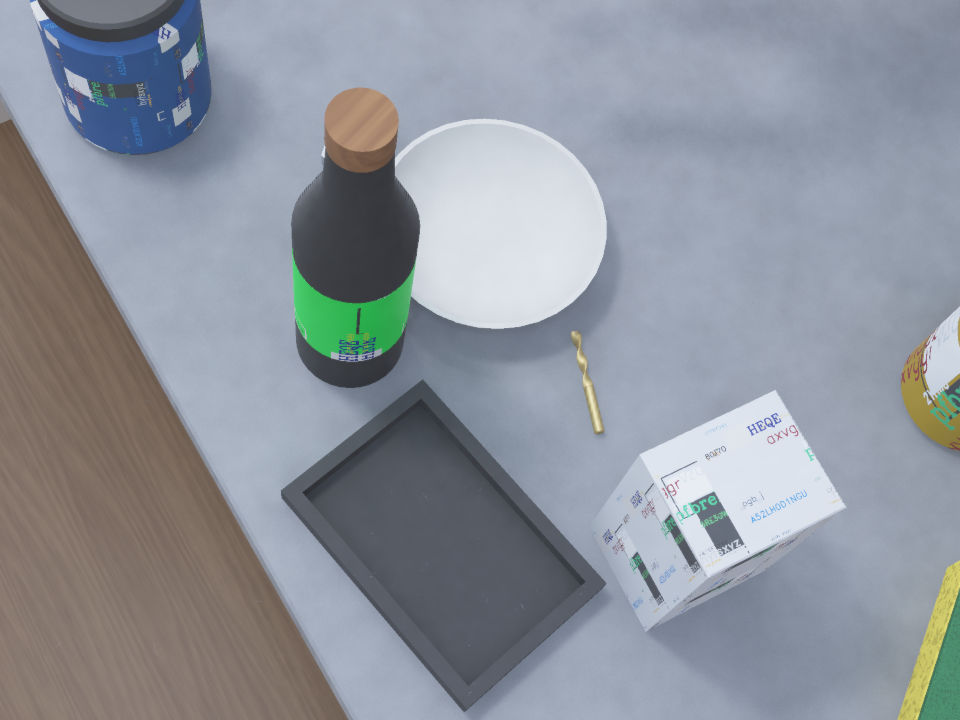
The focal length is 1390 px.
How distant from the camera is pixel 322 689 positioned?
1470 millimetres

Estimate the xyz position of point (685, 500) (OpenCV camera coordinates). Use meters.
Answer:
(0.092, 0.063, 0.624)

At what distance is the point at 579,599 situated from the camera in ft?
2.364

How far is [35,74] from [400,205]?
313 millimetres

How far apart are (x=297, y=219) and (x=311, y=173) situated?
0.180m

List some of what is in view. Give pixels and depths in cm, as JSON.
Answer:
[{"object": "box", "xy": [713, 509], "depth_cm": 62.4}, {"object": "tray", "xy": [443, 543], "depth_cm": 73.5}]

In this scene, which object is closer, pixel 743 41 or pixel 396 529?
pixel 396 529

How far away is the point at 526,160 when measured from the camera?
81.0 centimetres

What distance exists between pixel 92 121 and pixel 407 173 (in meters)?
0.176

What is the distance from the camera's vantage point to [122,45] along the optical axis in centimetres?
70.3

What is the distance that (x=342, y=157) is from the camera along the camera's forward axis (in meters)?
0.564

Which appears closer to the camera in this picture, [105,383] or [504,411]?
[504,411]

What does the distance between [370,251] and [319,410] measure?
0.522ft

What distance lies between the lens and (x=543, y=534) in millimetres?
731

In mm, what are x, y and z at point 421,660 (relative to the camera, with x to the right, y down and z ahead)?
(-30, 153, 710)

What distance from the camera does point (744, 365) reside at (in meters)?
0.795

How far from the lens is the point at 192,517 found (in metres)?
1.523

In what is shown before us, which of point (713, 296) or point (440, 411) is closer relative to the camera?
point (440, 411)
